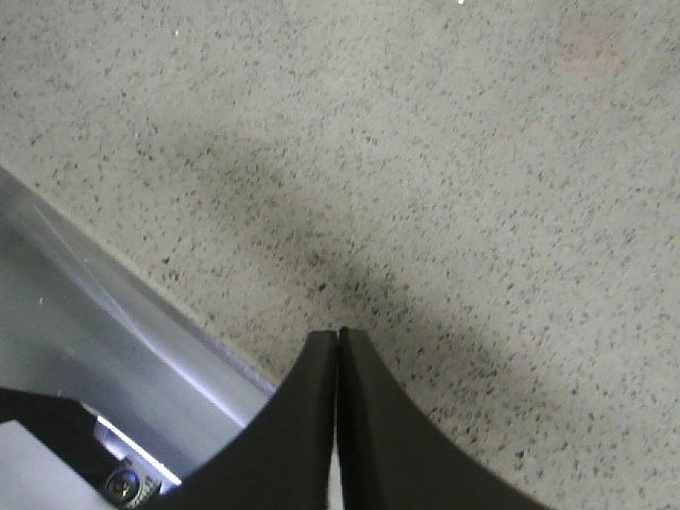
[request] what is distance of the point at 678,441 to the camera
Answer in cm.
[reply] ~21.2 centimetres
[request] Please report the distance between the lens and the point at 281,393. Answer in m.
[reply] ~0.085 metres
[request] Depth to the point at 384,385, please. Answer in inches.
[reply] ~3.5 inches
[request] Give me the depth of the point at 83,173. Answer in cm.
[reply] ~24.0 centimetres
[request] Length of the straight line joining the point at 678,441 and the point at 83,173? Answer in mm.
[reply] ~278 millimetres
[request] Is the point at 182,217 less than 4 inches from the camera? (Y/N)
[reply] N
